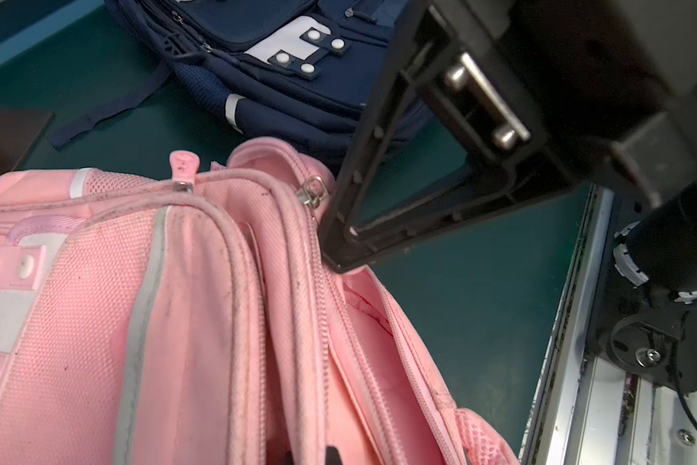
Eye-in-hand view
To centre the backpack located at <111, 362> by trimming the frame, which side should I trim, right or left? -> right
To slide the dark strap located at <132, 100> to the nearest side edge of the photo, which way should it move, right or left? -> left
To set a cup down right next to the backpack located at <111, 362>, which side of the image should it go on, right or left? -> left
